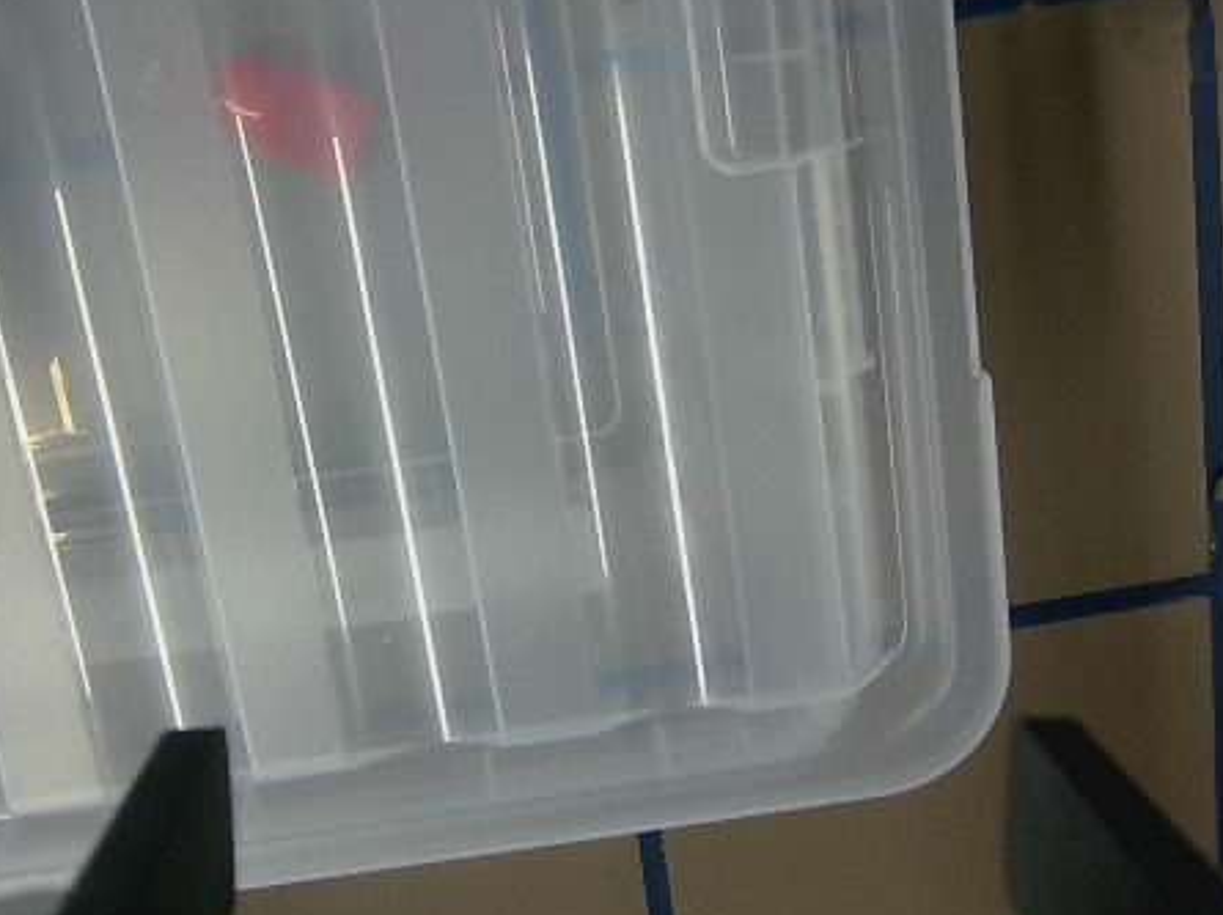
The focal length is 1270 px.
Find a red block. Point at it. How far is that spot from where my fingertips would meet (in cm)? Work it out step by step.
Where the fingertips would meet: at (613, 760), depth ≈ 16.0 cm
Red block: at (295, 114), depth ≈ 38.1 cm
Forward = object depth - fingertip depth = 38.1 - 16.0 = 22.1 cm
Right of the fingertips ≈ -8.1 cm
Down from the fingertips ≈ -11.1 cm
Distance = sqrt(forward^2 + right^2 + down^2) = sqrt(22.1^2 + (-8.1)^2 + (-11.1)^2) = 26.0 cm
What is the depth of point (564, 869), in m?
0.518
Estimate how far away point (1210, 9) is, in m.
0.456
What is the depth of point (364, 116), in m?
0.383
